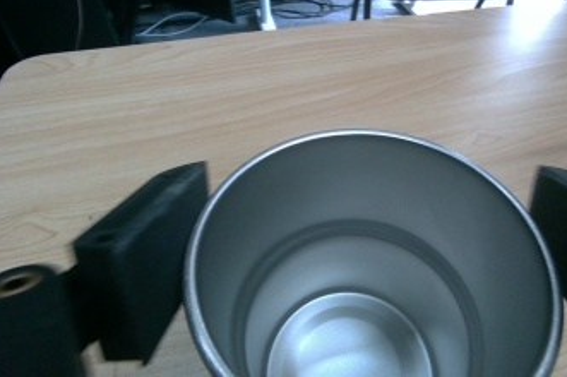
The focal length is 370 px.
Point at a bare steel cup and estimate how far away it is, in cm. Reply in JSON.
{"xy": [369, 307], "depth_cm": 11.6}
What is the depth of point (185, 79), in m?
0.28
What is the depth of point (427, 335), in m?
0.11
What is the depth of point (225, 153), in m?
0.22
